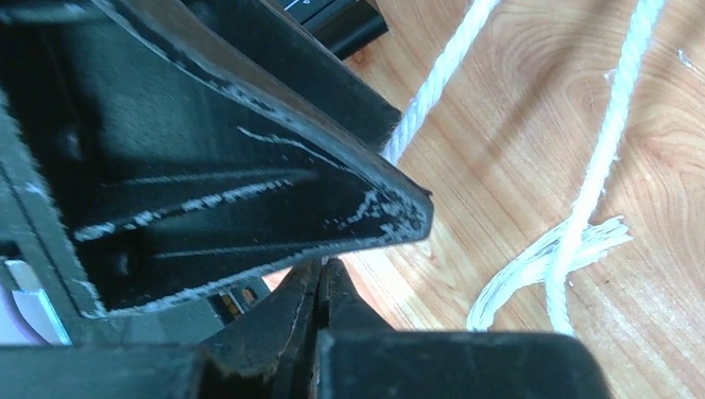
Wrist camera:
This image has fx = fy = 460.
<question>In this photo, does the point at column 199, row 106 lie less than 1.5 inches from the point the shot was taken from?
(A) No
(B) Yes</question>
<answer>A</answer>
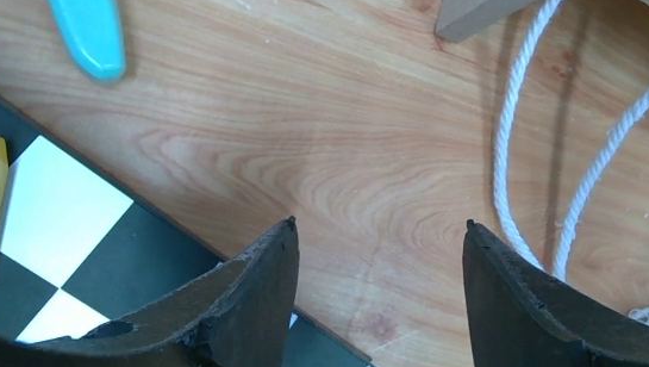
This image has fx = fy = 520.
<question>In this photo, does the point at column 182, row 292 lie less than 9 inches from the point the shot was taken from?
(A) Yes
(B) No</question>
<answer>A</answer>
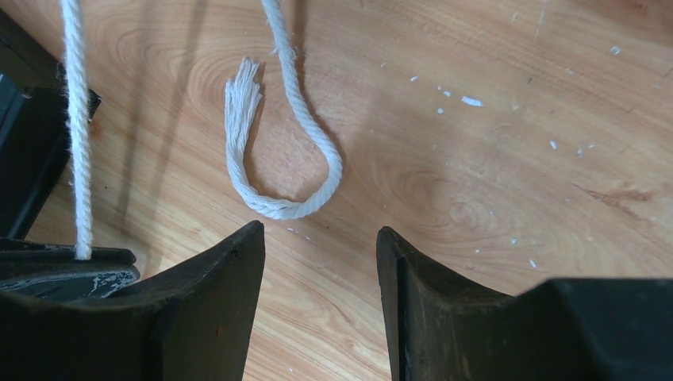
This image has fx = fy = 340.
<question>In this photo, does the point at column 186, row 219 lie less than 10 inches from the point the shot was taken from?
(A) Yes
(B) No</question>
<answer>A</answer>
